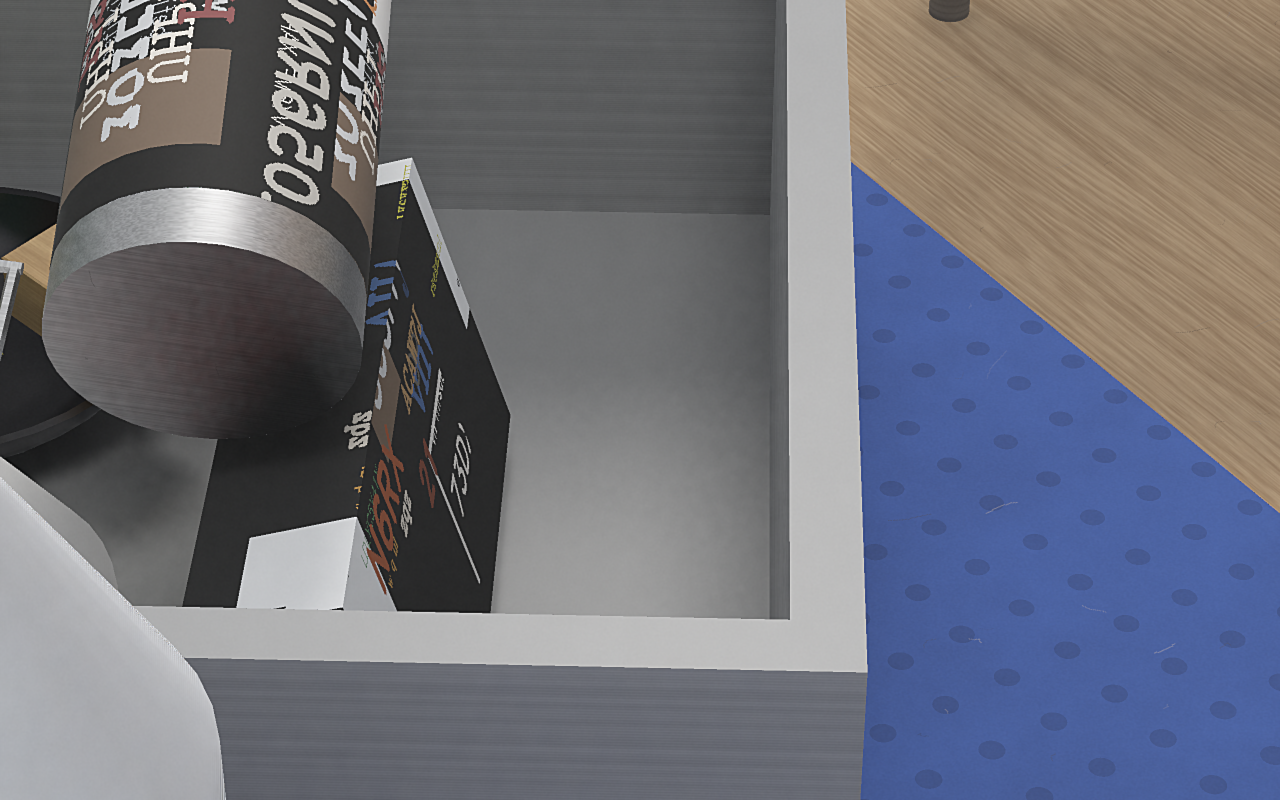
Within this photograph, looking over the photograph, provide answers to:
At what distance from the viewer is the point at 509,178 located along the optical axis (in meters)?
1.00

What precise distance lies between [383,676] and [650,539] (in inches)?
11.35

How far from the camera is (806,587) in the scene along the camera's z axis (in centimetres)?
61.6

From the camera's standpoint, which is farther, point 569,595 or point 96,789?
point 569,595

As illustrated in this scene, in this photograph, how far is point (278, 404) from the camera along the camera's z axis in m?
0.75

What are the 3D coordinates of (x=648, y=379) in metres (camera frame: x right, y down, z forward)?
(0.002, -0.006, 0.941)

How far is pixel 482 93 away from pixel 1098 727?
10.97 inches

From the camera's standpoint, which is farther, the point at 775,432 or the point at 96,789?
the point at 775,432

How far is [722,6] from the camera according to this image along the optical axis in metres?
0.96

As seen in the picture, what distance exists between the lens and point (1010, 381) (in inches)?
37.20

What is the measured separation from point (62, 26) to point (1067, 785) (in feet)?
1.23

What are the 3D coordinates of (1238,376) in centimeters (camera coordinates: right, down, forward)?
(35.4, -1.4, 197.7)

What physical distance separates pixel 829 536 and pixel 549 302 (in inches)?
13.87

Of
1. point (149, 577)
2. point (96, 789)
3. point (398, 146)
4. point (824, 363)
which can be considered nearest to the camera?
point (96, 789)

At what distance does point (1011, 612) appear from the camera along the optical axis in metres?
0.87

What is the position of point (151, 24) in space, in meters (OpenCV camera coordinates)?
(-0.109, -0.084, 0.745)

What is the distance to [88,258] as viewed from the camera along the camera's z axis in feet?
2.33

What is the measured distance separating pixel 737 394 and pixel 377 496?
192mm

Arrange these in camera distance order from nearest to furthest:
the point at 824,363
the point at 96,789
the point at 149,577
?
the point at 96,789, the point at 824,363, the point at 149,577

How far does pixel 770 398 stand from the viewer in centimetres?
91.9

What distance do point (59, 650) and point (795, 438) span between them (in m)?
0.22

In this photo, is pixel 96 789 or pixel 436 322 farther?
pixel 436 322

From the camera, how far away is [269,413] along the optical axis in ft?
2.46
